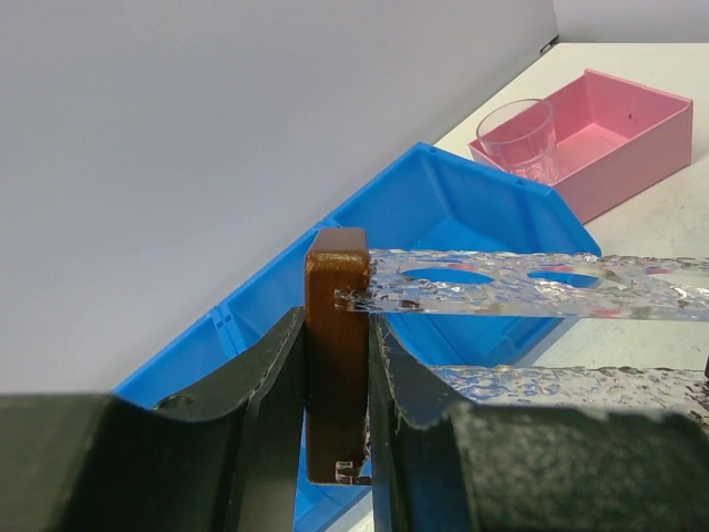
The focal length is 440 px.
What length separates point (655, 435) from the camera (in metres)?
0.032

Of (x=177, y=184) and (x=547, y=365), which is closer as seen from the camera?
(x=547, y=365)

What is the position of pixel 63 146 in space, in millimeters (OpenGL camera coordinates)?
(-348, 149, -519)

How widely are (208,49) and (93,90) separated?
14.5cm

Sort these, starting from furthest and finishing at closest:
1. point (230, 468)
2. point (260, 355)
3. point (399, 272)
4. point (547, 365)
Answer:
1. point (547, 365)
2. point (399, 272)
3. point (260, 355)
4. point (230, 468)

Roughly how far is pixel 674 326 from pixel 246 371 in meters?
0.387

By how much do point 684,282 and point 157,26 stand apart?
57.7 cm

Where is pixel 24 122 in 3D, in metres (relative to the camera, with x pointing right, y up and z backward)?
(-0.374, 0.169, -0.491)

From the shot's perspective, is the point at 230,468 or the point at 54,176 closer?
the point at 230,468

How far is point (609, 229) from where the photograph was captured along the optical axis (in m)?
0.443

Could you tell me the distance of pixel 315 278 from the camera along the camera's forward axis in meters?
0.125

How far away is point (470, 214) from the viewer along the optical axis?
0.510 meters

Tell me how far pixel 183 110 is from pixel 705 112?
2.039 ft

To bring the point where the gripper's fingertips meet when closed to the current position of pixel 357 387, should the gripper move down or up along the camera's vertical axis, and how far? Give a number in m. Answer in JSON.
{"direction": "down", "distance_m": 0.018}

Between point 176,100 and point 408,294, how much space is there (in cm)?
53.5

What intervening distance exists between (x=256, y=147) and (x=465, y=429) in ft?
2.100

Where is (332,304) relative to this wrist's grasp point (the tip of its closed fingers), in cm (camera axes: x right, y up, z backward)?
(-0.1, 0.7, 2.2)

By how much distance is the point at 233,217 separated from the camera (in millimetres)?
658

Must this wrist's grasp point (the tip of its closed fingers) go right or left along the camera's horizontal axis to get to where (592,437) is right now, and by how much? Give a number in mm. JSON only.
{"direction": "right", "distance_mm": 23}

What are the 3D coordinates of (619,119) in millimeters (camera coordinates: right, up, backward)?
(314, 178, -506)

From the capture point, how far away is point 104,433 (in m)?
0.034

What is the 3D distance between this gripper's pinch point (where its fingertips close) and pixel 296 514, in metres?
0.262

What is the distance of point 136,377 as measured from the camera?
1.546ft

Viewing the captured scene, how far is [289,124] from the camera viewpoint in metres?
0.634

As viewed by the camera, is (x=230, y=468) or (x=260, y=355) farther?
(x=260, y=355)

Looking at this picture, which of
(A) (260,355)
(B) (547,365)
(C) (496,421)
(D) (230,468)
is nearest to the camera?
(C) (496,421)

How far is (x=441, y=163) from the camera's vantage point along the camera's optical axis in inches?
18.91
